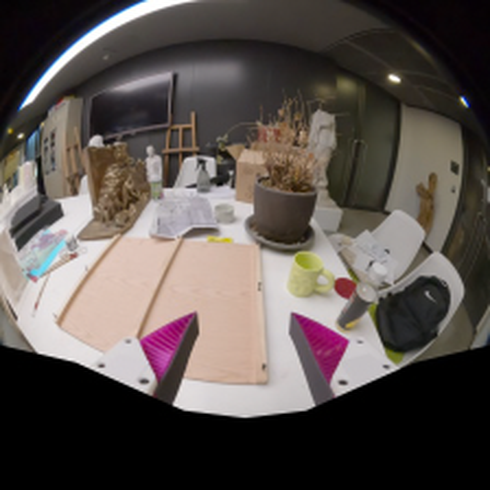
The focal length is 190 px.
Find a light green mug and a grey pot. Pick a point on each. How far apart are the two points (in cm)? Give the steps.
Light green mug: pixel (302, 274), depth ≈ 43.9 cm
Grey pot: pixel (278, 217), depth ≈ 60.0 cm
Difference across the image ≈ 16.0 cm
Depth difference = 60.0 - 43.9 = 16.1 cm
Straight-line distance = √(difference across the image² + depth difference²) = √(16.0² + 16.1²) = 22.7 cm
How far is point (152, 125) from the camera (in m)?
1.944
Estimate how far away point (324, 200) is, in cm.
226.1
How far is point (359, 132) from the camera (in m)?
2.352
